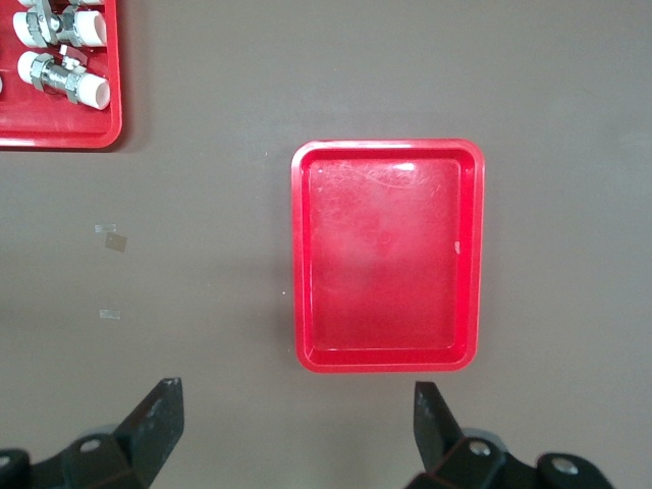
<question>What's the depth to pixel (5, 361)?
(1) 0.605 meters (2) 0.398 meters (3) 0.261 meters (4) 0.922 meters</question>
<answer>(1) 0.605 meters</answer>
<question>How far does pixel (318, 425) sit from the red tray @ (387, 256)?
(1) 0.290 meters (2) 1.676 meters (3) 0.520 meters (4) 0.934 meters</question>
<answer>(1) 0.290 meters</answer>
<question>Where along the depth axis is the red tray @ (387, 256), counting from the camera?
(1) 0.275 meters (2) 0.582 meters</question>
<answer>(2) 0.582 meters</answer>
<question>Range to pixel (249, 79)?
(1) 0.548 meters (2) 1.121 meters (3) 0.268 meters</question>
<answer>(1) 0.548 meters</answer>
